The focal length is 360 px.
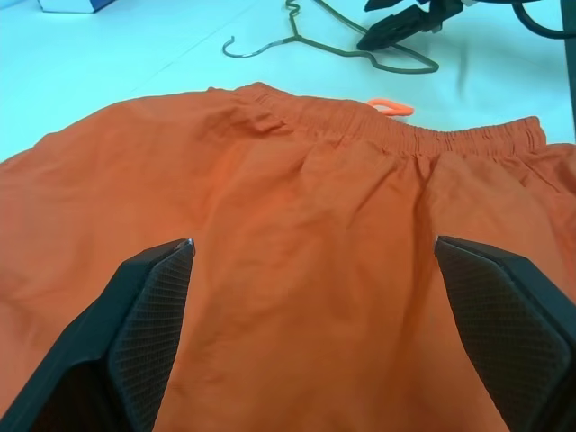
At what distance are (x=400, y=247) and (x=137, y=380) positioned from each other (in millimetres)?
150

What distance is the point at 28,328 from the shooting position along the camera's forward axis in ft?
0.553

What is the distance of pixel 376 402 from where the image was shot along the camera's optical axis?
0.134 meters

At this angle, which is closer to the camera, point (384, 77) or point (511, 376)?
point (511, 376)

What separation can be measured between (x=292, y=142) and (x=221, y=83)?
0.154m

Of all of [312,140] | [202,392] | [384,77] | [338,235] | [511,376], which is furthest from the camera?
[384,77]

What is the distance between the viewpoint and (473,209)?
0.173 m

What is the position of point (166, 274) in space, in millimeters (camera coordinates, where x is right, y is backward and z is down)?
(-28, -83, 13)

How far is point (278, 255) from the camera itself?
185mm

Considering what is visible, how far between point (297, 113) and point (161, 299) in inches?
7.65

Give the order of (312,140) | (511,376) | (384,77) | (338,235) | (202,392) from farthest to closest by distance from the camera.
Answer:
(384,77)
(312,140)
(338,235)
(202,392)
(511,376)

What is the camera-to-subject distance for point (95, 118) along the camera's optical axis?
242 mm

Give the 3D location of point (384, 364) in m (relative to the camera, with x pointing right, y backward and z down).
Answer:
(0.040, -0.144, 0.059)

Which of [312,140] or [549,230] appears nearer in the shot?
[549,230]

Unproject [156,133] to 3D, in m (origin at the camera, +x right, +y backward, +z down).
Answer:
(-0.087, -0.239, -0.057)

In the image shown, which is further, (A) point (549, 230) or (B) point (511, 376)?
(A) point (549, 230)

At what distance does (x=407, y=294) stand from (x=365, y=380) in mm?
44

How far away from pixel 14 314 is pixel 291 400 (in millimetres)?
141

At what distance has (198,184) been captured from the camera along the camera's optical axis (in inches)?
8.68

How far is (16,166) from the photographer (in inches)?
9.41

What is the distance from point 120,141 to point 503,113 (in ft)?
0.967

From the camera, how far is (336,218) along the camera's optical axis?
19.8 cm

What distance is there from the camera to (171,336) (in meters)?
0.084
